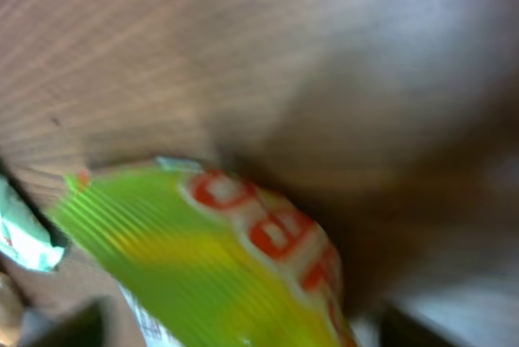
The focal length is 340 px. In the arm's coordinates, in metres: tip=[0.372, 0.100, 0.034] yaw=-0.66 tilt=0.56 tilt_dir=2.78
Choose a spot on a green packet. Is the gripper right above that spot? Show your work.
Green packet: at (221, 264)
Going straight down, the gripper lands at: (302, 228)
Gap right in the picture ~ -0.003 m
Gap up in the picture ~ 0.023 m (measured in the arm's xy plane; from this camera angle, the point appears below the landing spot)
Picture right, in the arm's axes = (cos(yaw), sin(yaw)) = (cos(-0.66), sin(-0.66)) = (0.790, -0.613)
Picture up, in the arm's axes = (-sin(yaw), cos(yaw)) = (0.613, 0.790)
Move = gap right * picture right + gap up * picture up = -0.003 * (0.790, -0.613) + 0.023 * (0.613, 0.790) = (0.012, 0.020) m
Target = tip + move = (0.372, 0.100) + (0.012, 0.020) = (0.384, 0.120) m
Distance to move = sqrt(0.012**2 + 0.020**2) = 0.023 m
Lined up (within 0.02 m)? 0.023 >= 0.02, so no
